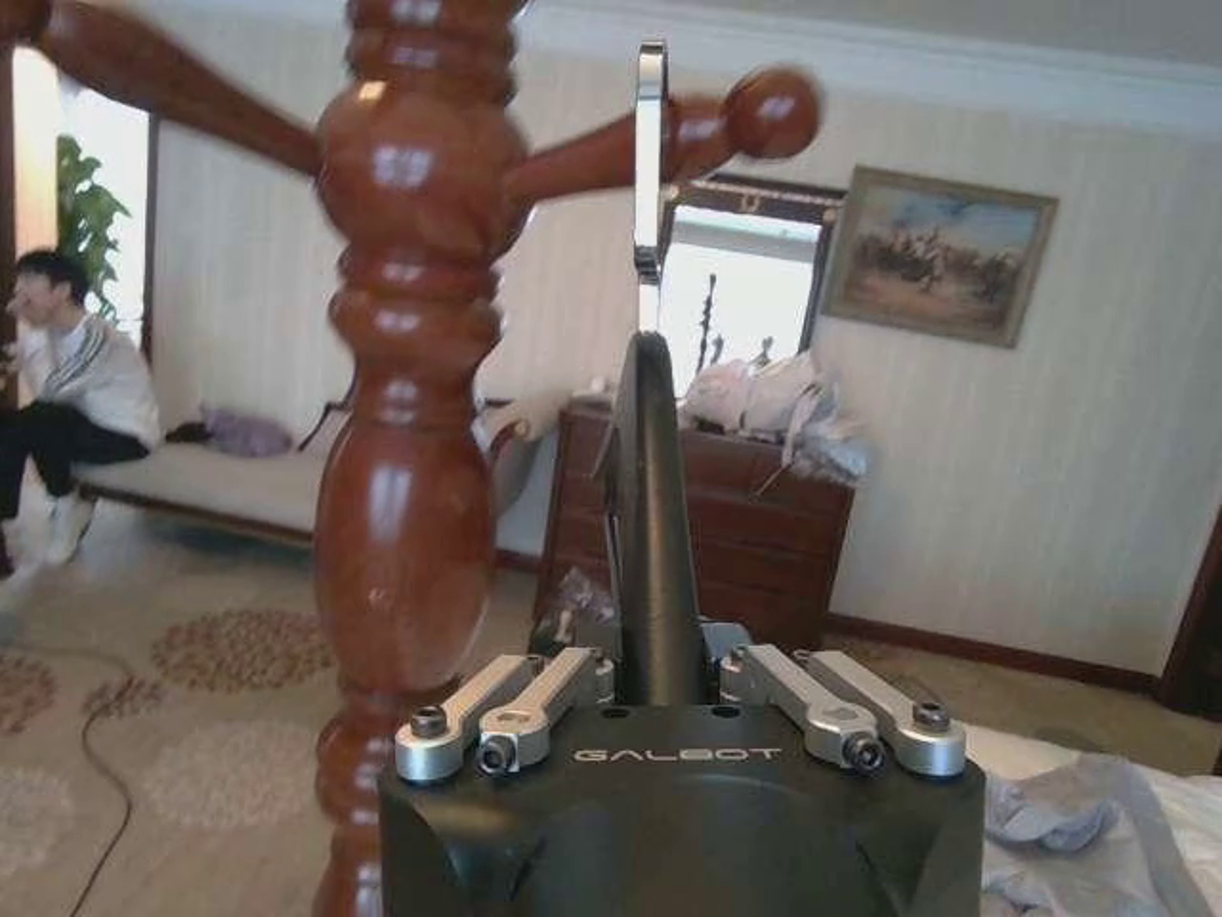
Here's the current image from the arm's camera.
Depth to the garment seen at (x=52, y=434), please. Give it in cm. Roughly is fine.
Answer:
Depth: 279 centimeters.
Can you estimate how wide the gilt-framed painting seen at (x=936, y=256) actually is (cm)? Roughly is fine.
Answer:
The gilt-framed painting seen at (x=936, y=256): about 82 centimeters.
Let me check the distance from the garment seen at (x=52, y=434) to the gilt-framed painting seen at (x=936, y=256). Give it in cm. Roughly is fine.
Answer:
About 353 centimeters.
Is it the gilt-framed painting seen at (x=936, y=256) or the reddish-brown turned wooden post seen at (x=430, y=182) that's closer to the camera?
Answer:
The nearer one is the reddish-brown turned wooden post.
